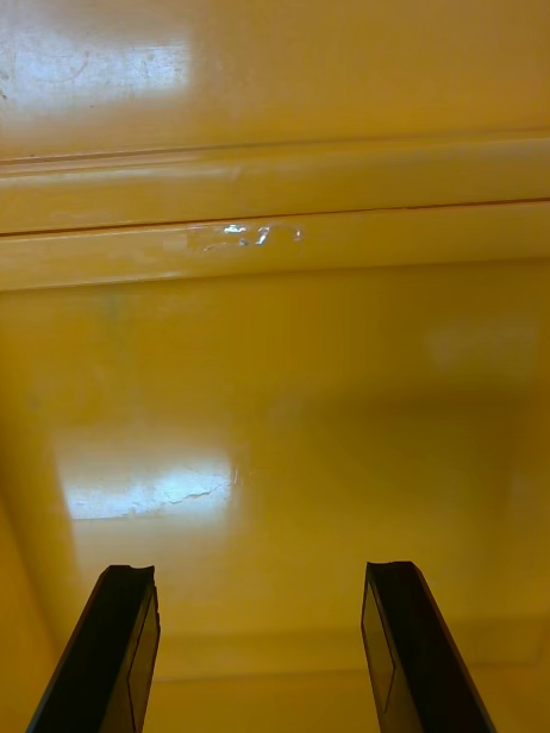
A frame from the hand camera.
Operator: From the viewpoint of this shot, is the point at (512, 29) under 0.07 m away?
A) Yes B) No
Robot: B
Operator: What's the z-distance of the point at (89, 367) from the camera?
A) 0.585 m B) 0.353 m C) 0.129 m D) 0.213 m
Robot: D
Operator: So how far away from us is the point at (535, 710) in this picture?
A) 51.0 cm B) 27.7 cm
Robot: B
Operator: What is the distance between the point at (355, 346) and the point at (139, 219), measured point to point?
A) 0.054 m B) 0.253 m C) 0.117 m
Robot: C
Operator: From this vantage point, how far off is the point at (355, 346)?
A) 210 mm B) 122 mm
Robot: A
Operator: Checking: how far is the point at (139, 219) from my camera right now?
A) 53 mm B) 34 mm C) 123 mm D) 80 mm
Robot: C
